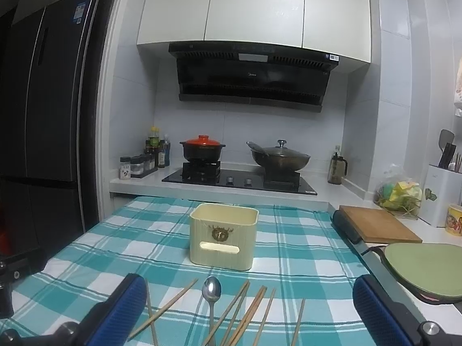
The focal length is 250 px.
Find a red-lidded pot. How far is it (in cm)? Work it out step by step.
Location: (197, 149)
Opposite edges: (183, 149), (222, 149)
Apparent size = 222 - 183 = 39 px
True size ≈ 20.7 cm
Distance = focal length · true size / apparent size = 250 · 20.7 / 39 = 132.7 cm
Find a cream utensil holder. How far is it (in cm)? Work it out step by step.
Location: (222, 230)
Opposite edges: (189, 232), (255, 240)
Apparent size = √((255 - 189)² + (240 - 232)²) = 66 px
True size ≈ 15.9 cm
Distance = focal length · true size / apparent size = 250 · 15.9 / 66 = 60.2 cm
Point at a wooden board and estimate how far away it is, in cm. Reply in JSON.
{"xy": [375, 225], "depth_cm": 75.3}
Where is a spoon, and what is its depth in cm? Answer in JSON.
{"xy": [211, 291], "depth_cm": 48.7}
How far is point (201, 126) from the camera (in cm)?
155.2
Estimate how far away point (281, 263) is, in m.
0.648
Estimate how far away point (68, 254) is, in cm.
53.9
